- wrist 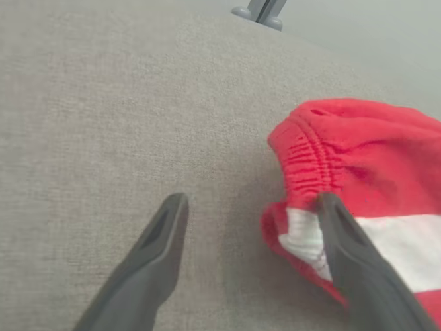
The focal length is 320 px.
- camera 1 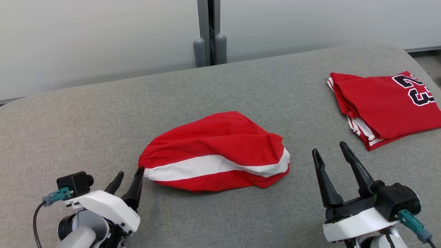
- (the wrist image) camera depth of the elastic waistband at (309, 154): 113 mm.
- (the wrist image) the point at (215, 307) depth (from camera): 150 mm.
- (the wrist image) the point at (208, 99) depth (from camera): 230 mm.
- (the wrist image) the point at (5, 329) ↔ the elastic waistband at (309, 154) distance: 127 mm.
